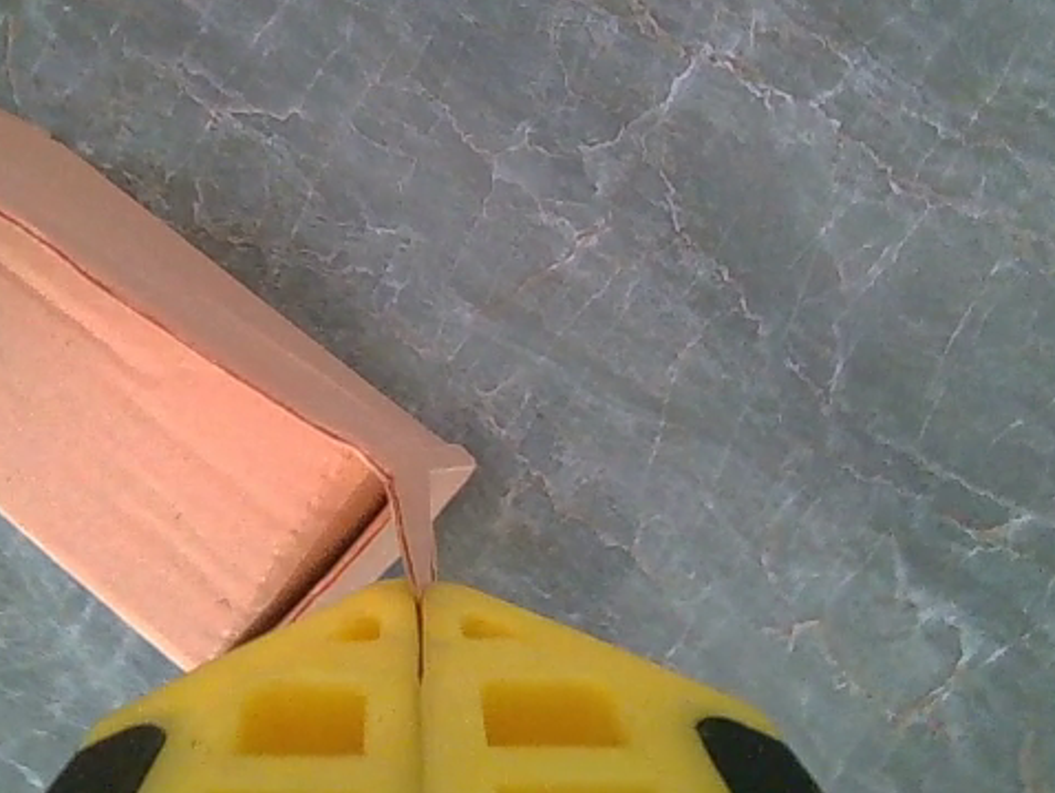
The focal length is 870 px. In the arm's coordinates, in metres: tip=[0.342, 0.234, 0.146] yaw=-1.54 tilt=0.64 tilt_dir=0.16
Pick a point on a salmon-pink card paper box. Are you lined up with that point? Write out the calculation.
Salmon-pink card paper box: pixel (84, 418)
Going straight down, the gripper lands at: (471, 530)
Error right in the picture ~ -0.049 m
Error up in the picture ~ 0.024 m
Picture right, in the arm's axes = (cos(yaw), sin(yaw)) = (cos(-1.54), sin(-1.54)) = (0.031, -1.000)
Picture up, in the arm's axes = (-sin(yaw), cos(yaw)) = (1.000, 0.031)
Move = error right * picture right + error up * picture up = -0.049 * (0.031, -1.000) + 0.024 * (1.000, 0.031) = (0.022, 0.050) m
Goal = tip + move = (0.342, 0.234) + (0.022, 0.050) = (0.364, 0.284) m
Length of the move = sqrt(0.022**2 + 0.050**2) = 0.055 m
Lined up (within 0.02 m)? 0.055 >= 0.02, so no
